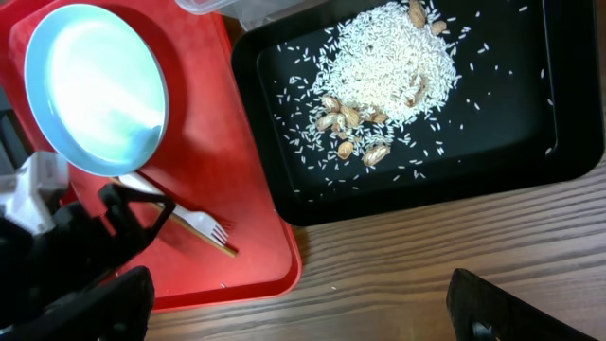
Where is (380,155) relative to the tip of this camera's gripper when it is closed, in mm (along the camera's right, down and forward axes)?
(79, -48, 207)

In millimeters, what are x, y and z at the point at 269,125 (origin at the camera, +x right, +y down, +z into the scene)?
(-32, -45, 317)

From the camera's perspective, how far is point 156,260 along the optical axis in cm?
40.6

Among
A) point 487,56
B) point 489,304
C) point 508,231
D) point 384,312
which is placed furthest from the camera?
point 384,312

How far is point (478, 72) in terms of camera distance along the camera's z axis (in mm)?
267

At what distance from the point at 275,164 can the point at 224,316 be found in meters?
0.231

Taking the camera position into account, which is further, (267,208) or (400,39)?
(267,208)

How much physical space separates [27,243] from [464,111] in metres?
0.375

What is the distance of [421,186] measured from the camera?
0.302m

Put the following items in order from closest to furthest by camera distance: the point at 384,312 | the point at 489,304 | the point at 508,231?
the point at 489,304, the point at 508,231, the point at 384,312

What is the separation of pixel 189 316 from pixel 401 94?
39.0 cm

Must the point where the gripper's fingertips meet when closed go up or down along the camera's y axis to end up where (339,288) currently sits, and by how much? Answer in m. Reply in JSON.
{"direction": "down", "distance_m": 0.103}

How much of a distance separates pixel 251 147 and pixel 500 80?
24.3 centimetres

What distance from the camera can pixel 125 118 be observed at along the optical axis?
35.5cm

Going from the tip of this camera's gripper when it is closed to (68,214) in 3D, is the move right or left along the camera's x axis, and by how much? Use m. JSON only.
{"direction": "left", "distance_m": 0.186}

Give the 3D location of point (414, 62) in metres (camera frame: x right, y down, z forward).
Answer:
(0.102, -0.096, 0.273)

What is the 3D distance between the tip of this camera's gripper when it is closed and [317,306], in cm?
30.3

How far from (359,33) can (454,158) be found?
14.7 cm

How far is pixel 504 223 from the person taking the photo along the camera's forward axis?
0.296 metres

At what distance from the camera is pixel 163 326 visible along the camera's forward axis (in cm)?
43.5

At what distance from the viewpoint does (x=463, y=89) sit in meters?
0.273

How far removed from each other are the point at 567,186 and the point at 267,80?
29.7 cm

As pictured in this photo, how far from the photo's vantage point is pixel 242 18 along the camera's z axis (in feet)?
0.921

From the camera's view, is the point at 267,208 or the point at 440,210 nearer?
the point at 440,210

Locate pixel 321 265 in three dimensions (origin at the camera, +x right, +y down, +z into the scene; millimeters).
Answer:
(24, 110, 353)

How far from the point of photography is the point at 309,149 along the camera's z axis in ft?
1.046

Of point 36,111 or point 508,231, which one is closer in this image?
point 508,231
